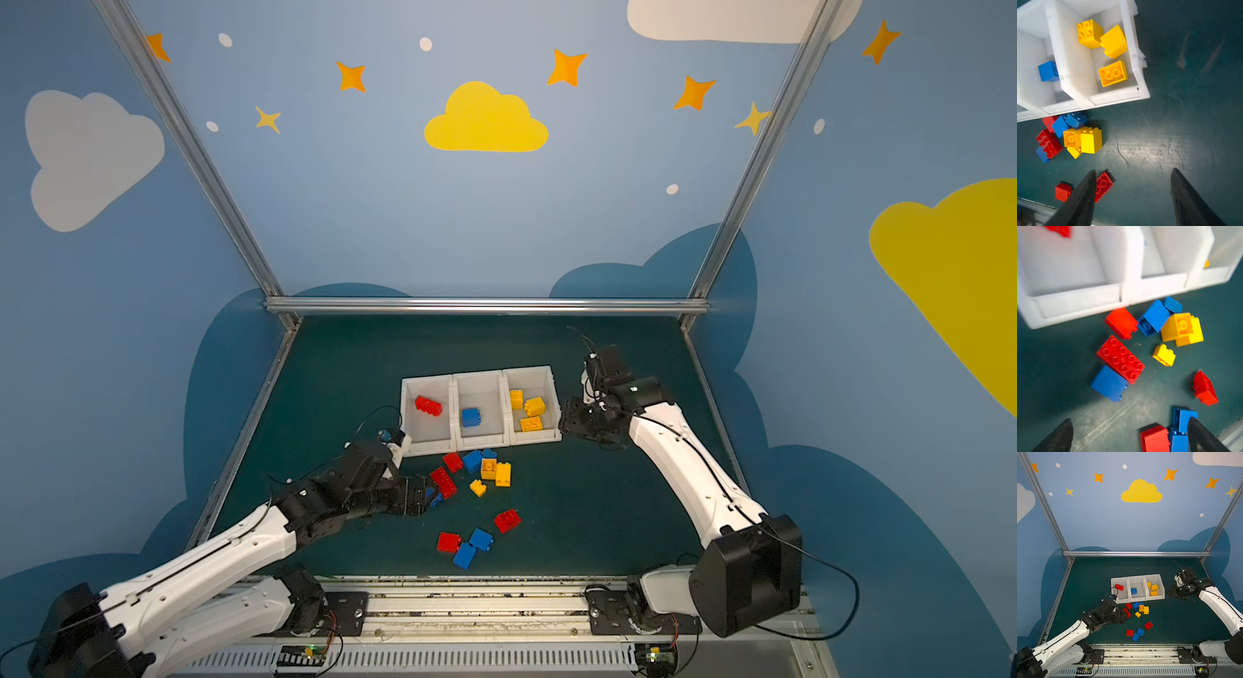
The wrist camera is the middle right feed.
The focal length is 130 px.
Moving forward 10 cm along where it's aimed, does the hand stay short of the blue lego seen at (1108,383)?

No

How far sideways must you move the gripper to be aligned with the blue lego seen at (1108,383)?

Roughly 2.6 cm left.

Under 4 cm from my fingertips to the long red lego seen at (1120,359)?

No

